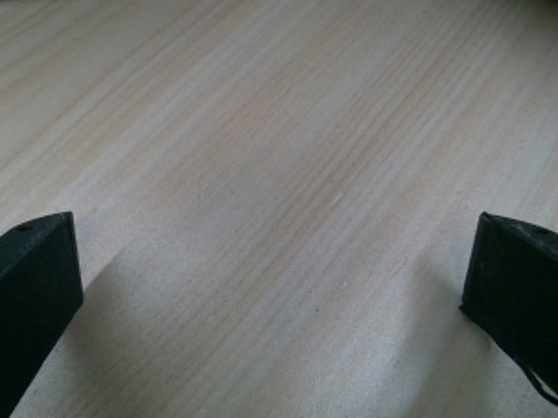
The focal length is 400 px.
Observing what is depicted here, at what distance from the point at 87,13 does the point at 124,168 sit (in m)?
0.069

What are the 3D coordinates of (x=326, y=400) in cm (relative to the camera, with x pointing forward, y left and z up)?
(9.1, -1.0, -4.3)

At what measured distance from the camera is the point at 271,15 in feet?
0.471

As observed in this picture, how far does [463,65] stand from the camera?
0.139 meters

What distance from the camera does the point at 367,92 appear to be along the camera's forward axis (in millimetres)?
131

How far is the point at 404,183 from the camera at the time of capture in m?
0.117

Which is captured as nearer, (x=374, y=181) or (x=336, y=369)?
(x=336, y=369)

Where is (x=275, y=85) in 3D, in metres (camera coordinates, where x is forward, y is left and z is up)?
(0.129, 0.001, 0.040)

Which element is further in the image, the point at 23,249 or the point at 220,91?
the point at 220,91

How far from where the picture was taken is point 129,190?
0.109m

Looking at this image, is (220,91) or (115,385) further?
(220,91)

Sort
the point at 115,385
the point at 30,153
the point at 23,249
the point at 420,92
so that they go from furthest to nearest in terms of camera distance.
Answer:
the point at 420,92 → the point at 30,153 → the point at 115,385 → the point at 23,249

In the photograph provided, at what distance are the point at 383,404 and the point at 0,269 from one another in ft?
0.269

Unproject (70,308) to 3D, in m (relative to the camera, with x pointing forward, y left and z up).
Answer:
(0.081, 0.045, -0.021)

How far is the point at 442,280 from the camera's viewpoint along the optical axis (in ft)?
0.347

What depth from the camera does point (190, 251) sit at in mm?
103

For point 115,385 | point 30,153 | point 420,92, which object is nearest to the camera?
point 115,385

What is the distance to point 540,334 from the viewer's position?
7.5cm

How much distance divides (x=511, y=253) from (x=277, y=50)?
95 millimetres

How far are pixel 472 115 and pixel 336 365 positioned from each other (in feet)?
0.288

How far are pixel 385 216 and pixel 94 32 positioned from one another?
11.5cm

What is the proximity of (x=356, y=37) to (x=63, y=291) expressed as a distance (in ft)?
0.400

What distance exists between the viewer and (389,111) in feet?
0.420
